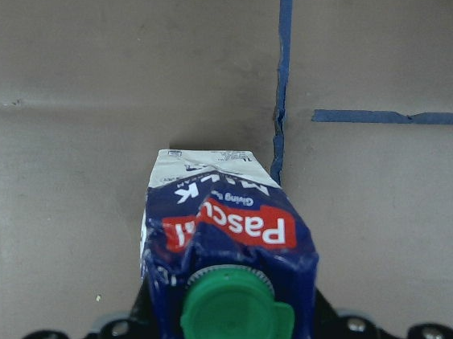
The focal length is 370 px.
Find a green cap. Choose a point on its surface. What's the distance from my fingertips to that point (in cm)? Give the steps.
Where the fingertips would meet: at (224, 290), depth ≈ 16.0 cm
Green cap: at (230, 308), depth ≈ 11.6 cm
Forward = object depth − fingertip depth = 11.6 − 16.0 = -4.4 cm
Right of the fingertips ≈ -0.2 cm
Down from the fingertips ≈ -1.0 cm
Straight-line distance = √(forward² + right² + down²) = √((-4.4)² + (-0.2)² + (-1.0)²) = 4.5 cm
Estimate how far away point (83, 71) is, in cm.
29.3
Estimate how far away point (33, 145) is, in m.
0.300
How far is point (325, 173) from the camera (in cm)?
31.9
